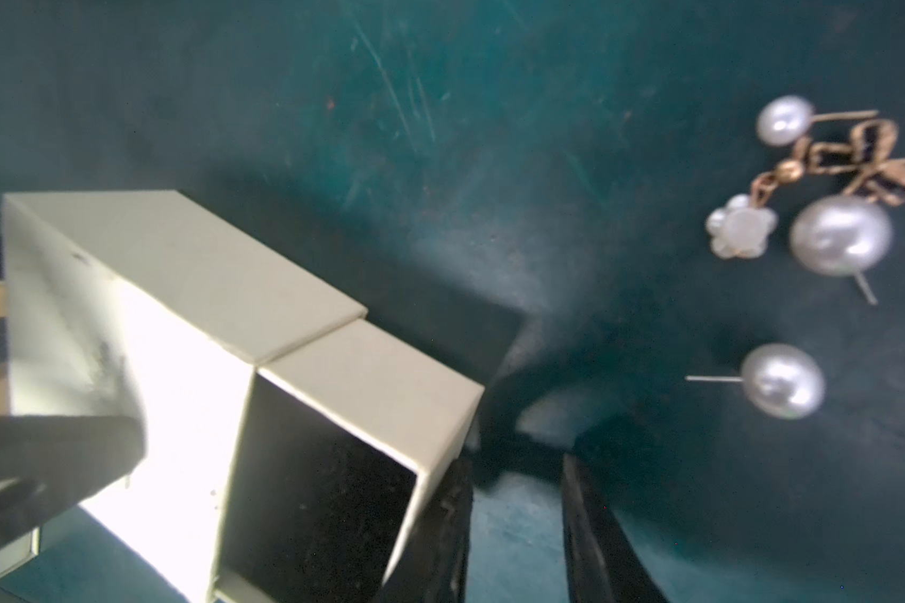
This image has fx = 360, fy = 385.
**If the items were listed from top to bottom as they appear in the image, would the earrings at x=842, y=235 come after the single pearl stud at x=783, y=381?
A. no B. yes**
A

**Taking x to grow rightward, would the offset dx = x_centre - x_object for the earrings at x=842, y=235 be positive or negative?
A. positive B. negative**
B

